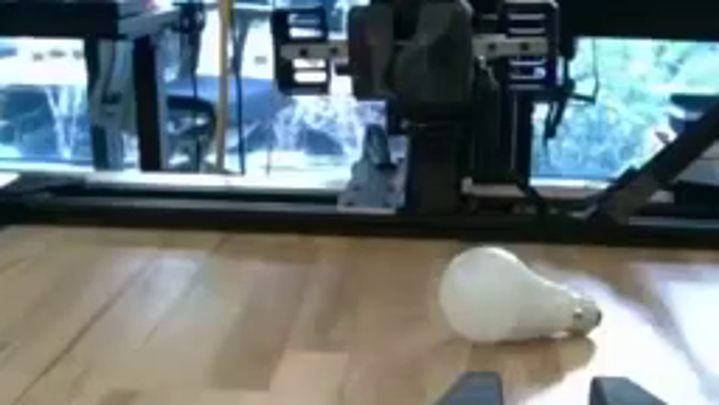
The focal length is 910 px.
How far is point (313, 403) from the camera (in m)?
0.485
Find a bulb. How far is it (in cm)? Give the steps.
Location: (504, 305)
Opposite edges: (439, 295), (579, 295)
Apparent size = 579 - 439 = 140 px
True size ≈ 8.8 cm
Depth = focal length × true size / apparent size = 910 × 8.8 / 140 = 57.2 cm
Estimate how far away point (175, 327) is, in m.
0.575
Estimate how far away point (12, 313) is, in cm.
58.9
